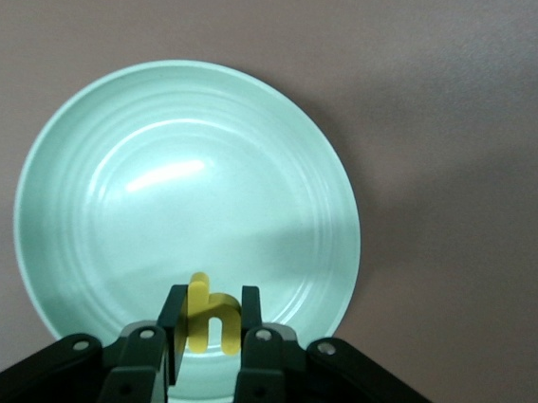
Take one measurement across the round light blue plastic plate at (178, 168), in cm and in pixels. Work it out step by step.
Physical size: about 19.3 cm
Edge pixels: (16, 200), (355, 205)
Size in pixels = sqrt((355 - 16)^2 + (205 - 200)^2) = 339 px
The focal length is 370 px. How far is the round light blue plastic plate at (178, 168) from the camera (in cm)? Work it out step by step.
Distance from the camera = focal length * physical size / size in pixels = 370 * 19.3 / 339 = 21.1 cm
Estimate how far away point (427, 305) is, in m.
0.220
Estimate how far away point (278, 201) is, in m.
0.217
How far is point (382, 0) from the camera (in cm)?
20.3
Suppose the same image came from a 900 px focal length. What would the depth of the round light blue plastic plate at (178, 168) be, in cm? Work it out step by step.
Distance from the camera = focal length * physical size / size in pixels = 900 * 19.3 / 339 = 51.2 cm
